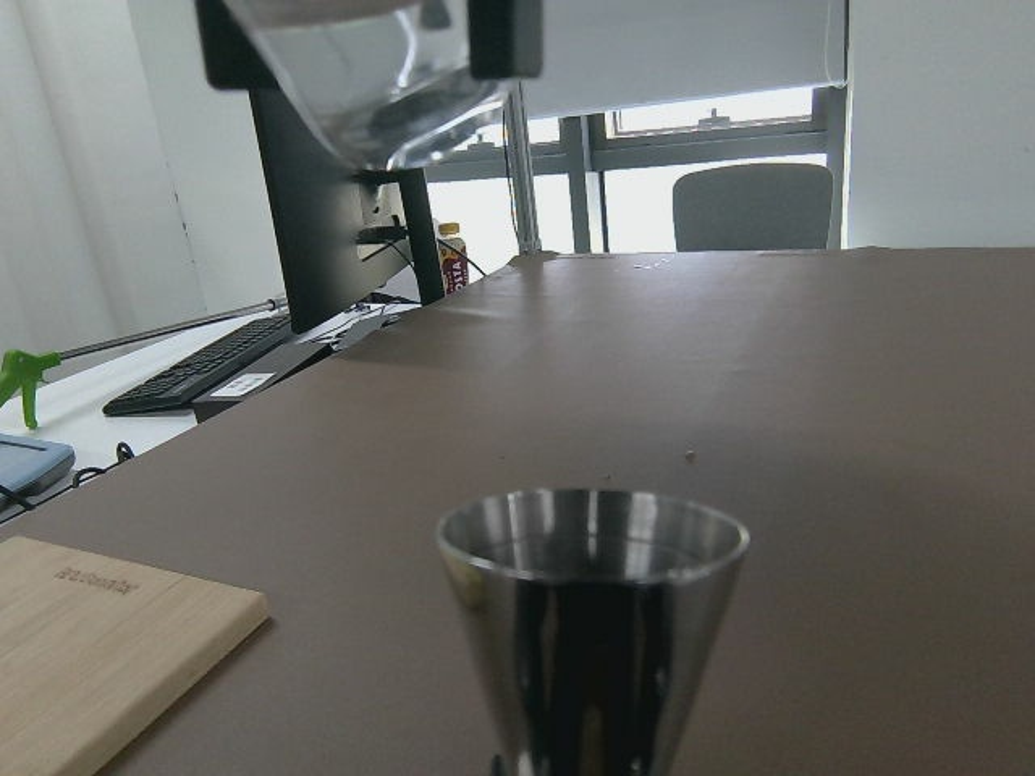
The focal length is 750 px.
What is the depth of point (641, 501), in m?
0.133
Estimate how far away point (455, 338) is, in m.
0.944
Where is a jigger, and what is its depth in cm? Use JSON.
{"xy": [591, 590], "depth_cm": 9.7}
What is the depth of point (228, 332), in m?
1.479
